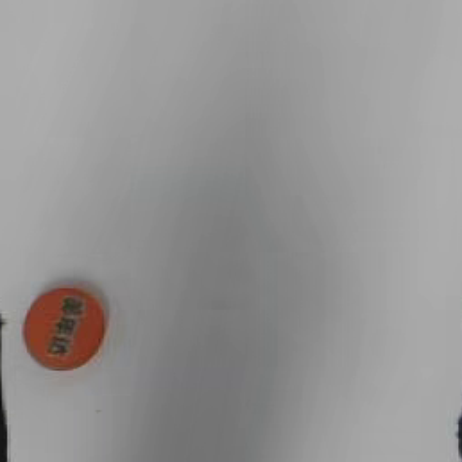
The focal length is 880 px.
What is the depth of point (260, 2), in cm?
34.9
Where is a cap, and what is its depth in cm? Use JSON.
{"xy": [65, 325], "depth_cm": 29.7}
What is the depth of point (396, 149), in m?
0.348
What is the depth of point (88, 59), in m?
0.331
